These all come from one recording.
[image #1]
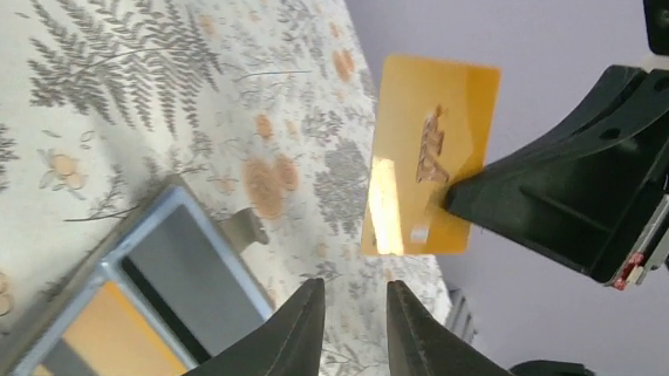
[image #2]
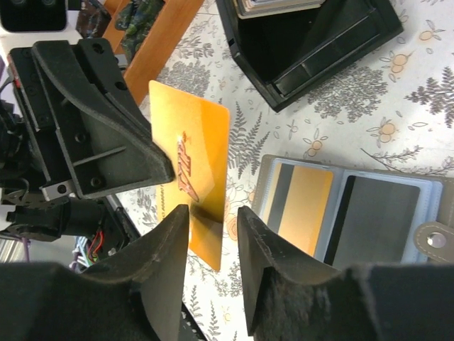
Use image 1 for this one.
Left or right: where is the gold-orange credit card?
Right
